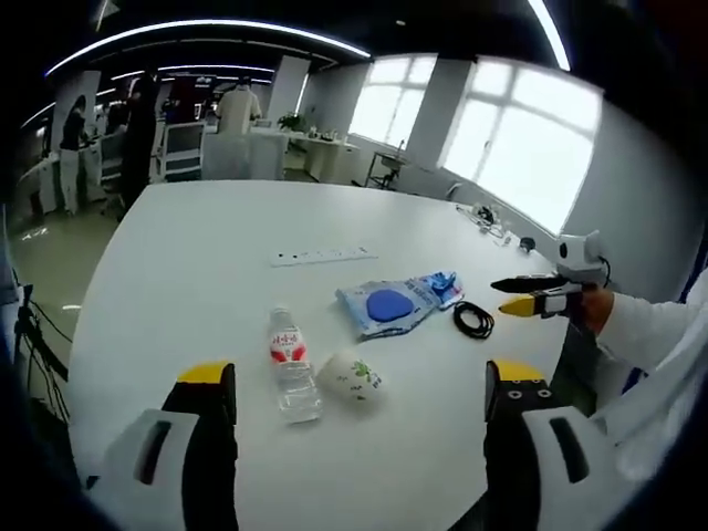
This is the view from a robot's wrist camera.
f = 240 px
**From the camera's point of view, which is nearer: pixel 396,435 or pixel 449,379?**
pixel 396,435

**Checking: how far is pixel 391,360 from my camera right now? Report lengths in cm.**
36.4

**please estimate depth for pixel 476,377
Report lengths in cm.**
36.7

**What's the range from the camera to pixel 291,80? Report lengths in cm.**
412.4

